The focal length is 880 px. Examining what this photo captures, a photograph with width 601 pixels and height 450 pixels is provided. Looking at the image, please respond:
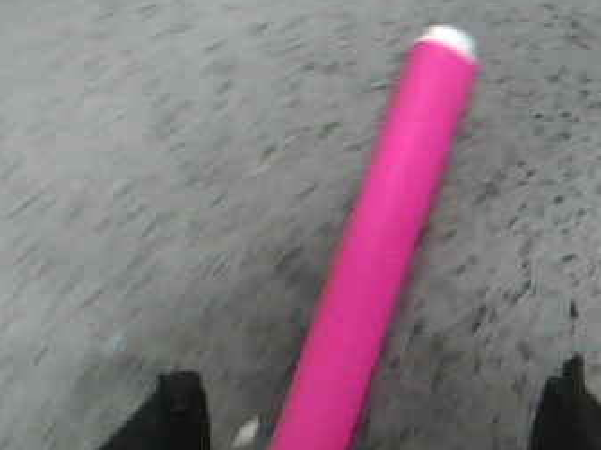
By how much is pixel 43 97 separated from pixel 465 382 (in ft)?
0.398

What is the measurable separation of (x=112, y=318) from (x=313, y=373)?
52 mm

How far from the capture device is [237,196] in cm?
20.6

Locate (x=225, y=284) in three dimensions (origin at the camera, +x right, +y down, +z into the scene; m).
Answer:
(-0.017, 0.013, 0.202)

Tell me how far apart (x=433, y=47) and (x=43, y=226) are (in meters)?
0.099

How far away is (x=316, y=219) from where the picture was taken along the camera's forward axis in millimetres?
202

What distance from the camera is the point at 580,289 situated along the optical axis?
18.6cm

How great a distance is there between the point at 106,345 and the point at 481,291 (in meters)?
0.084

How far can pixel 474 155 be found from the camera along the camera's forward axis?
0.198 m

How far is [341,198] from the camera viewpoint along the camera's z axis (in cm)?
20.2

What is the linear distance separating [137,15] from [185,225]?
0.183 feet

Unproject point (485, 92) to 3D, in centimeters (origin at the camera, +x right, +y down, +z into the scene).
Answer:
(4.3, -3.1, 20.1)

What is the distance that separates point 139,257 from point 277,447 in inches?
2.20

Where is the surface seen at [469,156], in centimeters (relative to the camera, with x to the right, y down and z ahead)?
(3.8, -1.5, 19.8)

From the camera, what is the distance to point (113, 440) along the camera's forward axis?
0.096m

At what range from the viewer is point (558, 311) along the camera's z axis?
186 mm

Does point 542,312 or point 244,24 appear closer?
point 542,312

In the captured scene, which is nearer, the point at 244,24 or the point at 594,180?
the point at 594,180

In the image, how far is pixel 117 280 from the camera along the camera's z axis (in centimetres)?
20.6

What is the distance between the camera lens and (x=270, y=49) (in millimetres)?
213

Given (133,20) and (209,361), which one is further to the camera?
(133,20)
